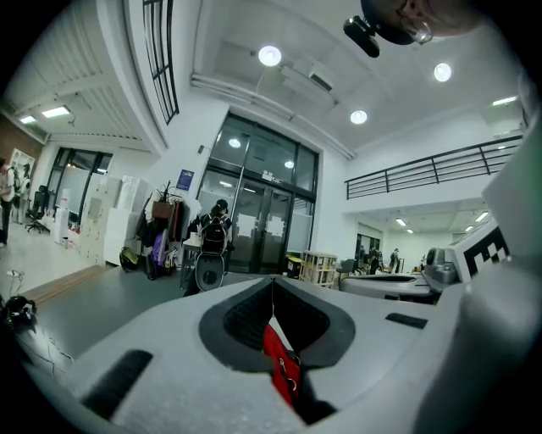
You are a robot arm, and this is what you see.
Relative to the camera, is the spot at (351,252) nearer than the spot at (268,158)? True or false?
false
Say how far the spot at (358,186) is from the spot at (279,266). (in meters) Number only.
3.90
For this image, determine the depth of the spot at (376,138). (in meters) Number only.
3.49
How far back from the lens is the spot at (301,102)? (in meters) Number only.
3.23
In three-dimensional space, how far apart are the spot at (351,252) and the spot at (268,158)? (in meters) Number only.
4.67
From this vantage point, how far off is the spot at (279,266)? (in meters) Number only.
3.50
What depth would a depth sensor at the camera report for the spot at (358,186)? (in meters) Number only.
4.01
